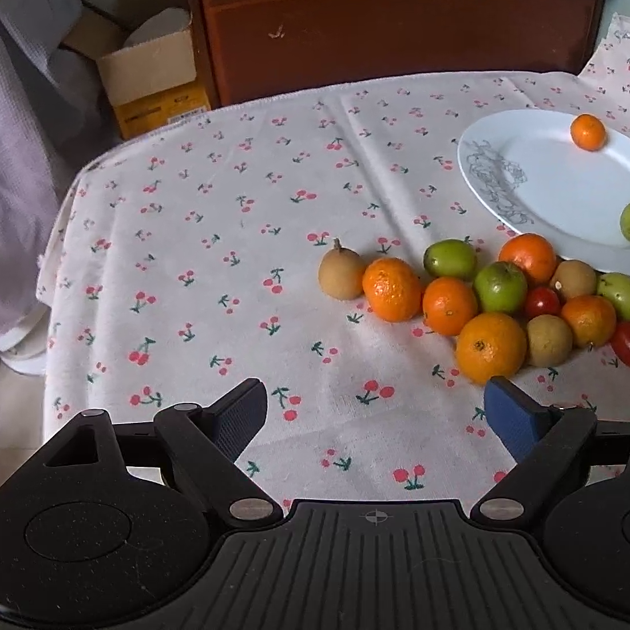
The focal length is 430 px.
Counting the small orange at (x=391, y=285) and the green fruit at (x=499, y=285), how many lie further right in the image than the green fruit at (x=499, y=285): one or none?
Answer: None
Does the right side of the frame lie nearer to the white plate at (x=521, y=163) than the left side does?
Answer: Yes
